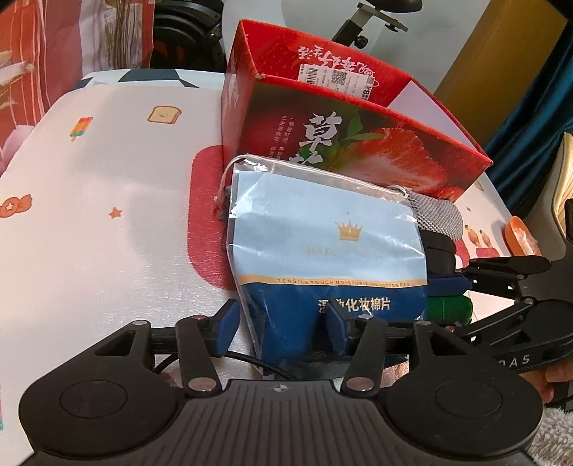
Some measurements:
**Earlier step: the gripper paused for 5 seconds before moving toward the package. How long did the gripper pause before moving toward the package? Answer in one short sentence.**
The gripper paused for 5 seconds.

**Compute the depth of the spot @ column 89, row 215 in camera coordinates.**
0.197 m

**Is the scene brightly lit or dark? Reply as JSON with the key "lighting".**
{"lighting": "brightly lit"}

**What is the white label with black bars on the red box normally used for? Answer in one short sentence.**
It is normally scanned to identify or track the item.

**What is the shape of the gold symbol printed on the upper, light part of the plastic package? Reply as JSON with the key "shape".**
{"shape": "crown"}

**depth check: the white barcode label @ column 336, row 76 beyond the strawberry box @ column 358, row 143?**
yes

**Is pixel column 102, row 300 at less than 0.28 m from the camera?**
yes

**Say how far the spot @ column 89, row 215 is from pixel column 104, row 319.**
0.100 m

